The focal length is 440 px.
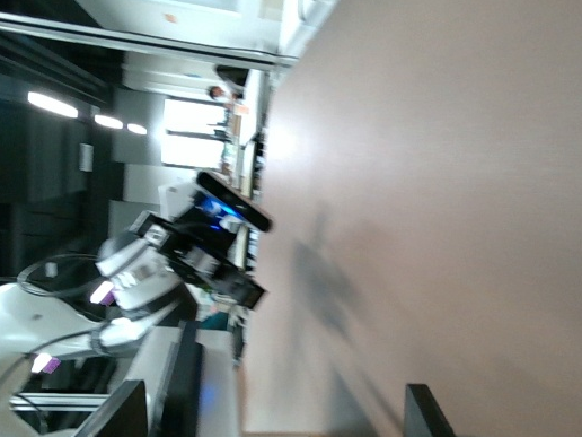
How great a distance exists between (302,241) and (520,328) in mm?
510

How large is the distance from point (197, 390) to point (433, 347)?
0.141 meters

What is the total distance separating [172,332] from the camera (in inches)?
13.48

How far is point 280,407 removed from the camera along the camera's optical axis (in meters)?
0.763

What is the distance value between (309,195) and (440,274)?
1.371ft

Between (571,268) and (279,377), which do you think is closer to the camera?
(571,268)

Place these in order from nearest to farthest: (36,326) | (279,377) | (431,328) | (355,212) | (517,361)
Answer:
(517,361), (431,328), (355,212), (36,326), (279,377)

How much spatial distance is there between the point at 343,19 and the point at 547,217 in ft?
1.477

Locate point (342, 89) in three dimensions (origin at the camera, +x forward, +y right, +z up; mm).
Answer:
(530, 62, 155)

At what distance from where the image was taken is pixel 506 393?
0.631ft

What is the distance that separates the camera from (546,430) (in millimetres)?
167

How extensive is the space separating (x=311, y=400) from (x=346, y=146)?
12.58 inches

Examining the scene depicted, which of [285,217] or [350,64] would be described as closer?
[350,64]

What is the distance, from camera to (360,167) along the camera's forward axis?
434mm

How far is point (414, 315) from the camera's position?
0.291 meters

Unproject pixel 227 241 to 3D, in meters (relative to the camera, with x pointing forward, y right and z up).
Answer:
(0.466, -0.067, -0.024)

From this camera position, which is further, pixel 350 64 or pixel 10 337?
pixel 10 337

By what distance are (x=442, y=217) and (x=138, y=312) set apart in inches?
14.79

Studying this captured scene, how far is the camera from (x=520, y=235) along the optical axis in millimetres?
194

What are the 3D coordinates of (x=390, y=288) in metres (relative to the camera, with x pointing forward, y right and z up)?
(0.335, 0.078, -0.054)

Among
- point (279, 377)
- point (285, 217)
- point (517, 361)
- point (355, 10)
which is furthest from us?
point (285, 217)

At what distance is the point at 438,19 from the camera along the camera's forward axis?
294 mm

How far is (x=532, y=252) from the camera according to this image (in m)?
0.184
